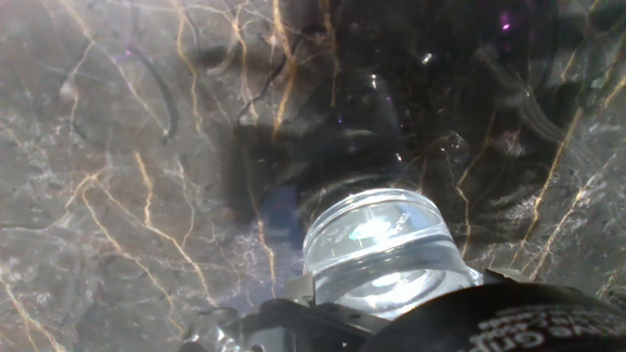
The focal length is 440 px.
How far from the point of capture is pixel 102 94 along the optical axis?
0.503 ft

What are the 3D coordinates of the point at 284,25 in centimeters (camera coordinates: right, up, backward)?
(-1.2, 5.1, -14.7)

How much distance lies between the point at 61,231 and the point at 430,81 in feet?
0.56

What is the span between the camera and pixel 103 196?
0.18m

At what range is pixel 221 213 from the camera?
20.4 cm

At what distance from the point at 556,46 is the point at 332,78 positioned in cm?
8.8

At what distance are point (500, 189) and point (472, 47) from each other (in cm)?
8.8

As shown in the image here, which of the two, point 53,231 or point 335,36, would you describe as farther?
point 53,231

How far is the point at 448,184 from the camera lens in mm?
216

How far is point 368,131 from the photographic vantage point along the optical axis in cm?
18.5

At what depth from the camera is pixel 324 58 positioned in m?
0.16

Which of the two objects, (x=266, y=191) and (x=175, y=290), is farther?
(x=175, y=290)

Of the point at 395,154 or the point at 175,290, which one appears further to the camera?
the point at 175,290

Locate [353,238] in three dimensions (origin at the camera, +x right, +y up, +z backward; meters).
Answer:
(0.015, -0.026, -0.198)

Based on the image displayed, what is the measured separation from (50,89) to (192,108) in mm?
46

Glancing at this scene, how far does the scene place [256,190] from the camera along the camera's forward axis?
19.7 cm

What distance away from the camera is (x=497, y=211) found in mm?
238

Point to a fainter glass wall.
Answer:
[367, 116]
